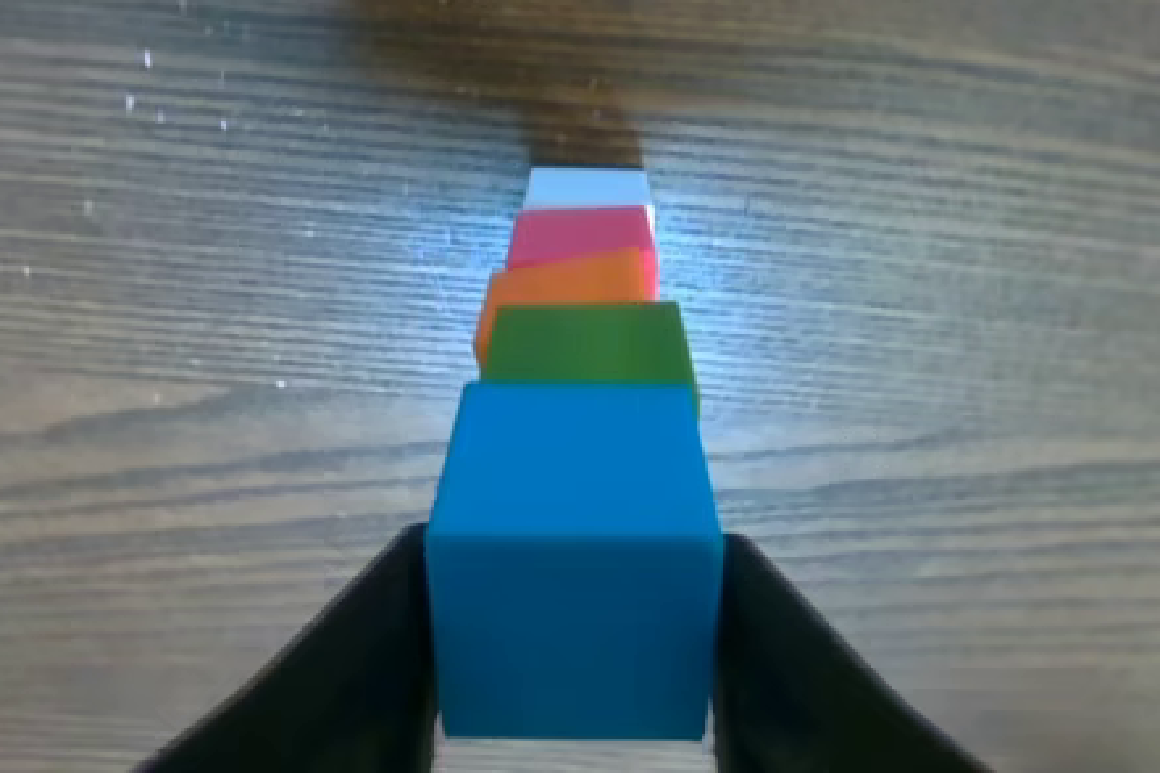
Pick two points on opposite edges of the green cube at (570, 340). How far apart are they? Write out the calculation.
Actual size ≈ 2.4 cm
Opposite edges: (495, 331), (688, 355)
Size in pixels = sqrt((688 - 495)^2 + (355 - 331)^2) = 194 px
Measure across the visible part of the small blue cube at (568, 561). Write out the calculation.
Actual size ≈ 2.6 cm
Opposite edges: (427, 561), (722, 561)
Size in pixels = 722 - 427 = 295 px
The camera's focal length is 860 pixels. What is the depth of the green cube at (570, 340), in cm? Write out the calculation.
Distance from the camera = focal length * actual size / size in pixels = 860 * 2.4 / 194 = 10.6 cm
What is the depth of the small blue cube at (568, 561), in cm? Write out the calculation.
Distance from the camera = focal length * actual size / size in pixels = 860 * 2.6 / 295 = 7.6 cm
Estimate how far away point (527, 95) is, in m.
0.18
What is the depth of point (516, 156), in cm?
19.0
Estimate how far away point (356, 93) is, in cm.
18.5
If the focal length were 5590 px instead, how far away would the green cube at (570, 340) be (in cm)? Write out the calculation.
Distance from the camera = focal length * actual size / size in pixels = 5590 * 2.4 / 194 = 69.2 cm
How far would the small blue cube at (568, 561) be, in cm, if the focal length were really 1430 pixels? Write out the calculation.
Distance from the camera = focal length * actual size / size in pixels = 1430 * 2.6 / 295 = 12.6 cm
